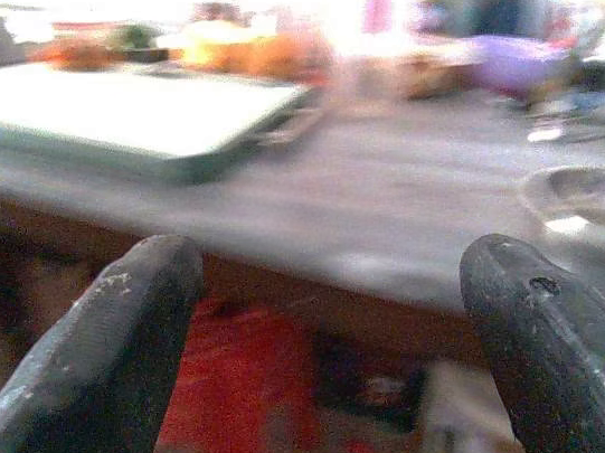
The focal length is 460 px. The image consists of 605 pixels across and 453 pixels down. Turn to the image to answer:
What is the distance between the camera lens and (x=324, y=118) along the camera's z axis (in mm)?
525

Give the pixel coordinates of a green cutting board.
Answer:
(112, 105)

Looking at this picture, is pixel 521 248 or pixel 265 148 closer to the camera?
pixel 521 248

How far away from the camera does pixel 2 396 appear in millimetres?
56

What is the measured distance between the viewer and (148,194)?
32.6 centimetres

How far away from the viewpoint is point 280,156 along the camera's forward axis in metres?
0.407

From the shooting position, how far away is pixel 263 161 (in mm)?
390

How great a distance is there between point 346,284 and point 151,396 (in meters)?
0.219

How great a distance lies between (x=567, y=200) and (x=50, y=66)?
0.608 meters

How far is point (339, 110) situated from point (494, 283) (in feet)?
1.647

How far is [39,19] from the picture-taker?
0.567m

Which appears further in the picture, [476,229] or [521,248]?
[476,229]

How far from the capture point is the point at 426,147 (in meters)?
0.465

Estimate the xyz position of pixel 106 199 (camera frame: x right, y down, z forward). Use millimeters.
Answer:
(-143, -20, 329)

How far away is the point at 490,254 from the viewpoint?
90 millimetres

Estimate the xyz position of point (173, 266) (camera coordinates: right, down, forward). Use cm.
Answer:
(-2.3, 0.7, 8.2)

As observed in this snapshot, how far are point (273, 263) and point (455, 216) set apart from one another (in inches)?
5.39

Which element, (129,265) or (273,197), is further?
(273,197)
